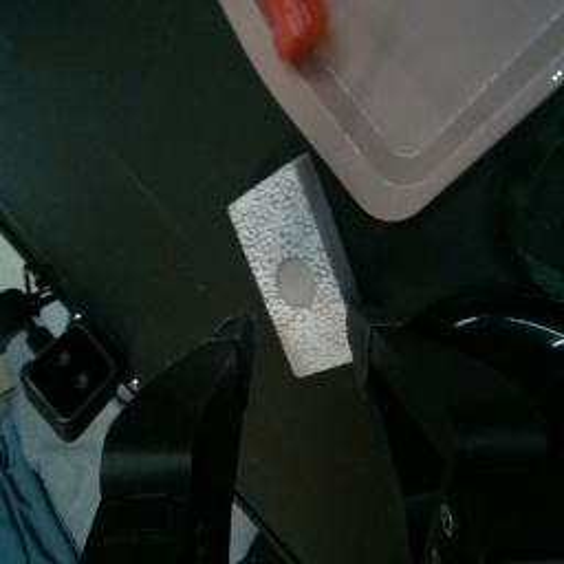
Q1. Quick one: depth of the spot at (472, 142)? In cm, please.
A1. About 11.6 cm

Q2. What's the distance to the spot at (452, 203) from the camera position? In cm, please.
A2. About 13.1 cm

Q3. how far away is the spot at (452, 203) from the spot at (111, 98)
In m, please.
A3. About 0.173 m

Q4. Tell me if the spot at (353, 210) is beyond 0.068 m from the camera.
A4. Yes

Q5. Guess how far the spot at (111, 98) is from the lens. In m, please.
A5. About 0.183 m

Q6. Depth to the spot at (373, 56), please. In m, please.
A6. About 0.125 m

